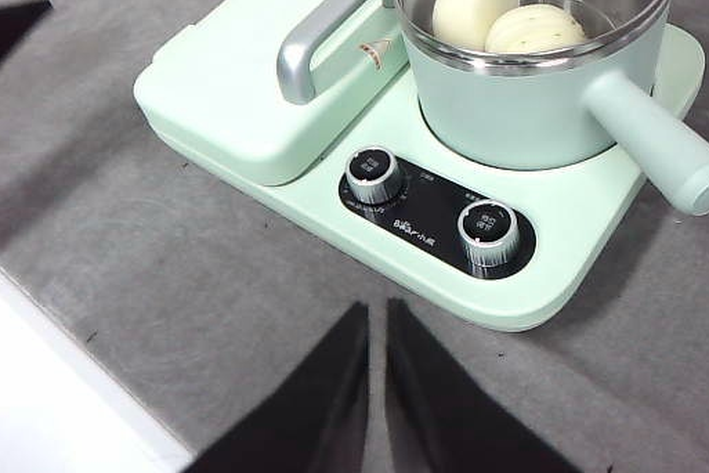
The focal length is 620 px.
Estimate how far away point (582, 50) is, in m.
0.316
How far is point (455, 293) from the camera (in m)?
0.343
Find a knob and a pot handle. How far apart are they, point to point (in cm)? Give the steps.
Knob: at (488, 223), depth ≈ 34.8 cm
Pot handle: at (693, 174), depth ≈ 28.2 cm
Offset in the image plane ≈ 8.4 cm
Depth offset = 34.8 - 28.2 = 6.6 cm
Total distance = √(offset in the image plane² + depth offset²) = √(8.4² + 6.6²) = 10.7 cm
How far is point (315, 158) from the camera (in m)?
0.422
